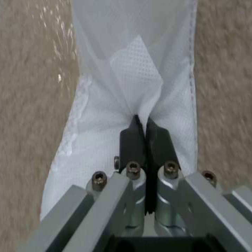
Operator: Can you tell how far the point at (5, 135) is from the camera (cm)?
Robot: 15.5 cm
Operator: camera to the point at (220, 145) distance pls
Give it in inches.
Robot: 4.5 in
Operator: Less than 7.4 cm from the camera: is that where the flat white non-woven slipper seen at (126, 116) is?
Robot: no
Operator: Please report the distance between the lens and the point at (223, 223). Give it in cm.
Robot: 6.0 cm
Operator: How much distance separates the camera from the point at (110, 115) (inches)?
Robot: 5.5 in
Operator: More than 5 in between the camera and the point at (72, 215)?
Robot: no
